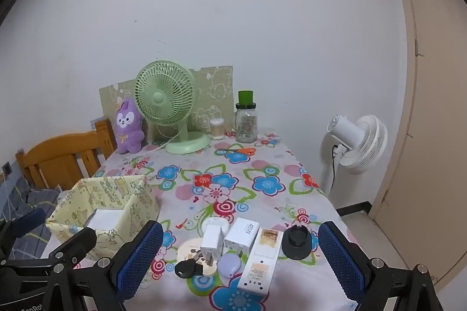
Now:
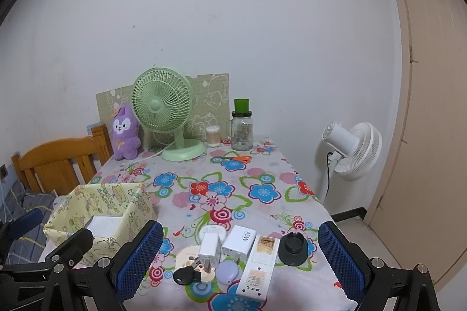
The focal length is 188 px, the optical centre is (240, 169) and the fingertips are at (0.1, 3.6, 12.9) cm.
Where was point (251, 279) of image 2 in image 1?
[253, 273]
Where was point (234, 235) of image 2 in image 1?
[236, 227]
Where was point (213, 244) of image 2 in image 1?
[215, 236]
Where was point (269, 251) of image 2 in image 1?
[272, 244]
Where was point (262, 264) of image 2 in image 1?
[265, 257]
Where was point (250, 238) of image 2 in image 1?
[253, 230]
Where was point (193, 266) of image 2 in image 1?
[195, 259]
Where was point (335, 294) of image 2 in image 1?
[338, 289]
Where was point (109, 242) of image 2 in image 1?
[110, 234]
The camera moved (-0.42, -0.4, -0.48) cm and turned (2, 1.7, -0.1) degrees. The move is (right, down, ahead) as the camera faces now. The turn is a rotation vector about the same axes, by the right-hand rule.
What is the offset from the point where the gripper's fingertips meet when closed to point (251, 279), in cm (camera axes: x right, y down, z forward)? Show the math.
Same point in image 1: (253, 273)
Lens distortion: too large to triangulate
Depth by eye ≈ 24.1 cm
Right of the camera ≈ 1.7 cm
Down from the camera ≈ 16.3 cm
Offset = (right, down, depth) - fingertips = (1.7, 16.3, 24.1) - (0.1, 3.6, 12.9) = (1.6, 12.7, 11.2) cm
Would closing now pinch that exact spot? no
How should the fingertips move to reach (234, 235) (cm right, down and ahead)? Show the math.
Same point in image 1: (236, 227)
Lens distortion: small
With the camera's turn undone = (236, 227) rotated by (-2, -1.7, 0.1) degrees = (230, 234)
Disparity in x = 230 - 234 = -4 px, too small to triangulate
Depth by eye ≈ 31.5 cm
Right of the camera ≈ -1.0 cm
Down from the camera ≈ 11.6 cm
Offset = (right, down, depth) - fingertips = (-1.0, 11.6, 31.5) - (0.1, 3.6, 12.9) = (-1.1, 8.0, 18.6) cm
Would closing now pinch that exact spot? no
